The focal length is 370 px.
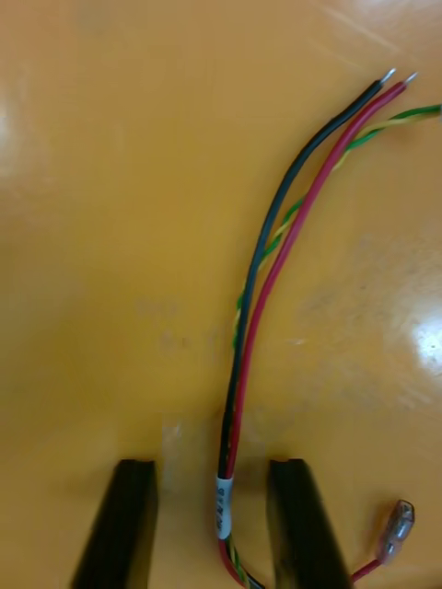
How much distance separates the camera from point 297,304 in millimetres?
84

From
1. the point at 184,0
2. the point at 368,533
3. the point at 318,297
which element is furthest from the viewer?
the point at 368,533

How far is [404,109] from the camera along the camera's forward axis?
0.230 feet

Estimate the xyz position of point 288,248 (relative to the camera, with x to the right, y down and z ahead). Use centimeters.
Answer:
(1.6, -1.0, 7.8)

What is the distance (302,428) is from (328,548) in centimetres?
2.9

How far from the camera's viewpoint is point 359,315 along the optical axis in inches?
3.38

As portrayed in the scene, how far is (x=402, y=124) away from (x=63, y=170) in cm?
6.7

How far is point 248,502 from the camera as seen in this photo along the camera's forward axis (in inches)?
4.17

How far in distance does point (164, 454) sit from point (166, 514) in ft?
0.077

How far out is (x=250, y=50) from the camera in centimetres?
6.5

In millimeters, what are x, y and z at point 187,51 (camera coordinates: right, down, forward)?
(-5, -44, 65)

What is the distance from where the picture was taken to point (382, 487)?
107 millimetres

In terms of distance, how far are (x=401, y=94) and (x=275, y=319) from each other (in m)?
0.052

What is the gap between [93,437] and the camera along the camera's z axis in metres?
0.094

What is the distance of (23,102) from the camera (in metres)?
0.066

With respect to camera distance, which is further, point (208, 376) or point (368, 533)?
point (368, 533)

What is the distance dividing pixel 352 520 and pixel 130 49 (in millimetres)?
137

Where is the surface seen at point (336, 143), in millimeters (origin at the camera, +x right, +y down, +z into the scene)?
(24, -30, 72)

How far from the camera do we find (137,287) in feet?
0.263

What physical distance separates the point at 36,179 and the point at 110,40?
0.029 metres

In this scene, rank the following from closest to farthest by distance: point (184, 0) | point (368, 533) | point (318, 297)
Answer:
point (184, 0), point (318, 297), point (368, 533)

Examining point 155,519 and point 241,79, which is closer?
point 241,79
